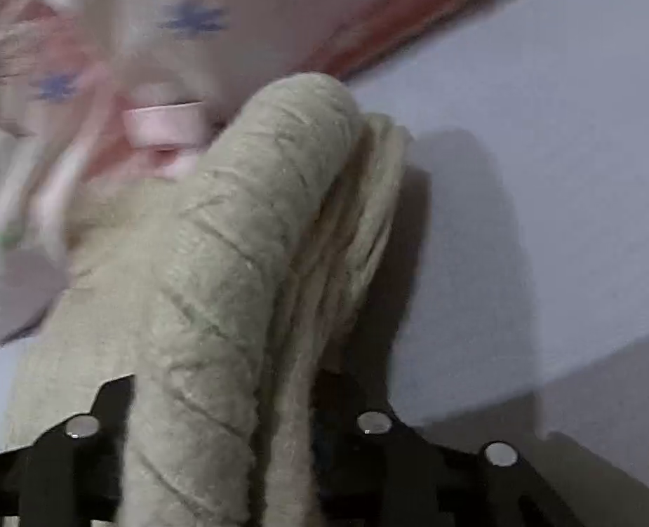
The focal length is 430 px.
distance camera to the surface at (438, 238): 6.0 in
the surface at (487, 28) or the white table located at (581, 132) nearer camera: the white table located at (581, 132)
depth at the surface at (453, 77): 6.7 in
more remote of the surface at (0, 229) and the surface at (502, 163): the surface at (0, 229)
